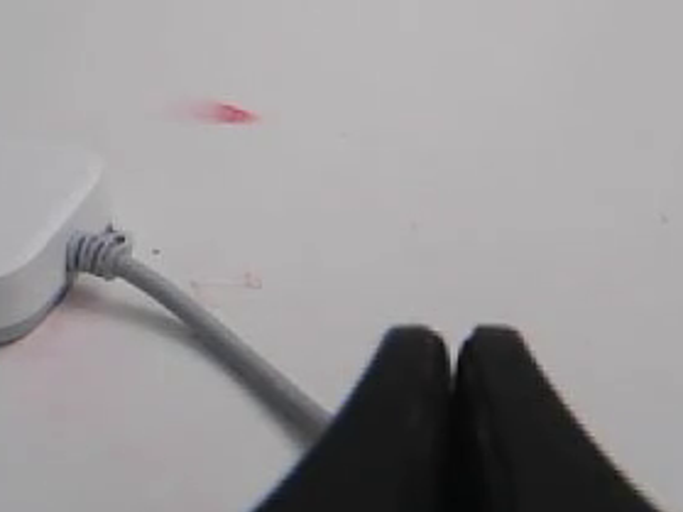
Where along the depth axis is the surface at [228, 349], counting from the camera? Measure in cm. 37.7 cm
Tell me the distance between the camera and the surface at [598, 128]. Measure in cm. 48.0 cm
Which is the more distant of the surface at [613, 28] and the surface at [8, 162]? The surface at [613, 28]
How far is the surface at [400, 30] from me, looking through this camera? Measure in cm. 53.4 cm
